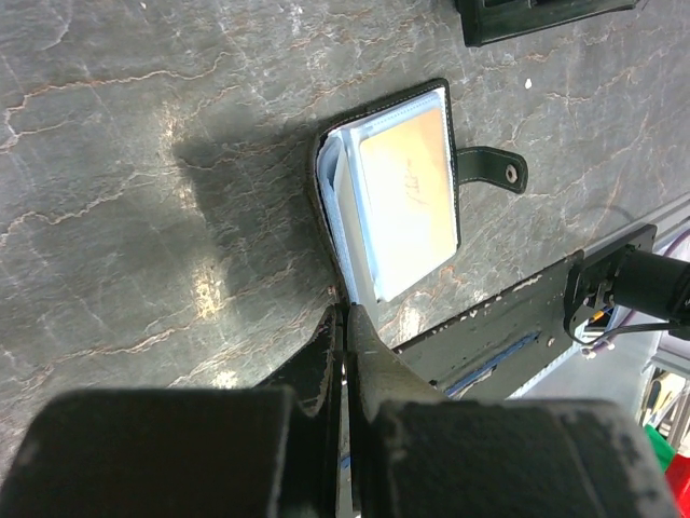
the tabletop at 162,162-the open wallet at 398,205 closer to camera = tabletop
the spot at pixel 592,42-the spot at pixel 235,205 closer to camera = spot at pixel 235,205
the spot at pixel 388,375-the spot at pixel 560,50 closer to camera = spot at pixel 388,375
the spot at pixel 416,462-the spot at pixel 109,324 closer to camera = spot at pixel 416,462
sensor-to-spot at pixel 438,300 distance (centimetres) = 28
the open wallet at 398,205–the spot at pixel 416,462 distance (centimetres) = 19
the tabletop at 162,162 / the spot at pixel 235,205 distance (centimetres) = 3
